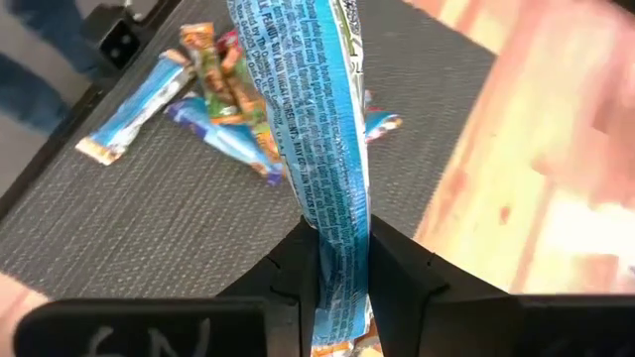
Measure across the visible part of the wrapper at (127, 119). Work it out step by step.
Physical span ~ 13.4 cm
Opposite edges: (92, 157), (185, 59)
Span in pixels = sqrt((185 - 92)**2 + (157 - 59)**2) = 135 px
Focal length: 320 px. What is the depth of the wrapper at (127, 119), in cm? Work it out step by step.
Depth = focal length * physical span / span in pixels = 320 * 13.4 / 135 = 31.8 cm
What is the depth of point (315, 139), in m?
0.080
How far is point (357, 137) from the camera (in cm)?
8.2
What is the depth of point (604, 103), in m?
0.424
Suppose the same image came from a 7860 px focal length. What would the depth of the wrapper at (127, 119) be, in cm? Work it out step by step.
Depth = focal length * physical span / span in pixels = 7860 * 13.4 / 135 = 780.2 cm
